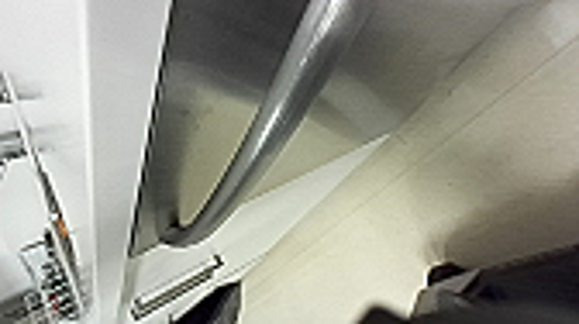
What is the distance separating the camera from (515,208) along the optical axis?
2.567ft

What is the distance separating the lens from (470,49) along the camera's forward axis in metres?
0.65

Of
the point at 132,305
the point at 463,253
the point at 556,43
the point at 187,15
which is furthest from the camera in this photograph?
the point at 463,253

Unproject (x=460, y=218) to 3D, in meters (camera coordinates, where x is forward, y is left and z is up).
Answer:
(0.888, -0.487, -0.164)

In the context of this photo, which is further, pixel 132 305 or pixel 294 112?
pixel 132 305

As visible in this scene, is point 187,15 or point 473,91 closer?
point 187,15

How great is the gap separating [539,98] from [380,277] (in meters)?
0.78

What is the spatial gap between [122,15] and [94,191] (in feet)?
0.48

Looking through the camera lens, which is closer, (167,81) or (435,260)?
(167,81)

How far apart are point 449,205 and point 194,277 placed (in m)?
0.75

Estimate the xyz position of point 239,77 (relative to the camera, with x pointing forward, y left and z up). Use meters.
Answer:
(0.232, 0.037, 0.063)

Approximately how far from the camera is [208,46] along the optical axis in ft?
0.61

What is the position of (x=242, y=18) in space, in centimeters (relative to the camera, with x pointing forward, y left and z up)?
(19.4, 2.9, 8.9)

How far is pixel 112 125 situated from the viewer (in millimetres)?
184

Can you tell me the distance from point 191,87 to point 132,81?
0.129 ft

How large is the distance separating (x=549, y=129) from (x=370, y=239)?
646 mm

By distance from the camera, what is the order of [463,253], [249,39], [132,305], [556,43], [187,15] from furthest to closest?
[463,253] → [132,305] → [556,43] → [249,39] → [187,15]

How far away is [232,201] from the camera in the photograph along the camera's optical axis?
0.794 feet

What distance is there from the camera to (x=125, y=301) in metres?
0.71

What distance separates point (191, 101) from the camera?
209 mm

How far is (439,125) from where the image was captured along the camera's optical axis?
2.820 ft

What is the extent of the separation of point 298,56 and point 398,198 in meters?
0.94

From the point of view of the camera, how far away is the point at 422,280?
1038mm
